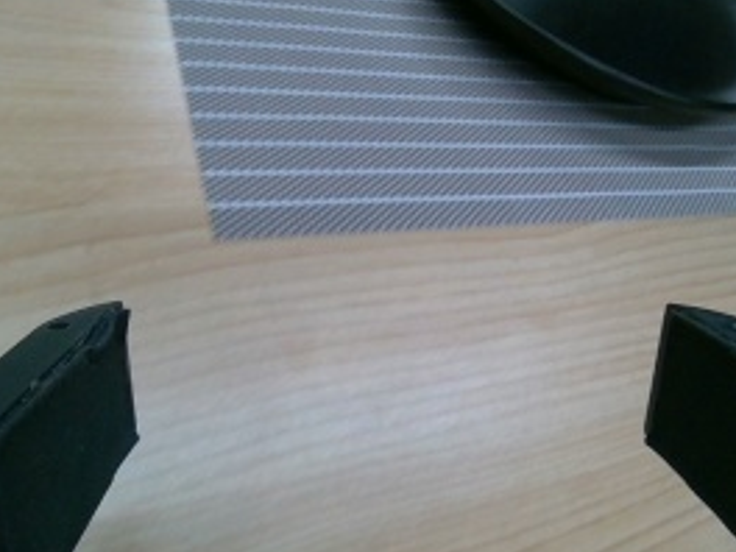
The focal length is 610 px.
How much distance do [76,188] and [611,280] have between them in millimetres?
179

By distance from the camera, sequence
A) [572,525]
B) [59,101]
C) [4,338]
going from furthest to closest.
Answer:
1. [59,101]
2. [572,525]
3. [4,338]

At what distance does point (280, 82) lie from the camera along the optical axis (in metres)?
0.222

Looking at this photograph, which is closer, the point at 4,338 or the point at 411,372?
the point at 4,338

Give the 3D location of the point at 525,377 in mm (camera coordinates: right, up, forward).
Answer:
(47, -31, 184)

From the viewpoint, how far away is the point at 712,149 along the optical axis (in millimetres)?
290

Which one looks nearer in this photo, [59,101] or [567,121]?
[59,101]

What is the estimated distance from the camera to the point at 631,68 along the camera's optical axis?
0.292 m

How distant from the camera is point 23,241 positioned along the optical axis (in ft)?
0.514

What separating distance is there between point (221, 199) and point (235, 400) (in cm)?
6.5

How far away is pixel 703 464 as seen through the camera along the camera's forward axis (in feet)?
0.278

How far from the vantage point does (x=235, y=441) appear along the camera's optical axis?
0.477 feet

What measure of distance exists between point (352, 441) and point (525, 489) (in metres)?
0.049

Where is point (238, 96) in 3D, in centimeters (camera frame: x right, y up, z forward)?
(-4.5, 6.3, 21.1)

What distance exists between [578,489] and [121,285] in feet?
0.449

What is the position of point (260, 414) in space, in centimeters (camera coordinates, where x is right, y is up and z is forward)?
(-2.7, -3.5, 15.1)

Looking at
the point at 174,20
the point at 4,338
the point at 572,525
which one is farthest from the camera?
the point at 174,20

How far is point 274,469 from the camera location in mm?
145

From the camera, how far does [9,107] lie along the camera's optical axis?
0.179 m

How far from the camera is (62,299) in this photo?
0.496ft

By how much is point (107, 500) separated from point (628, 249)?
19.5cm

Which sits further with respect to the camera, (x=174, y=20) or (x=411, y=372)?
(x=174, y=20)

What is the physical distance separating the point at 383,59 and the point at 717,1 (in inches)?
8.71
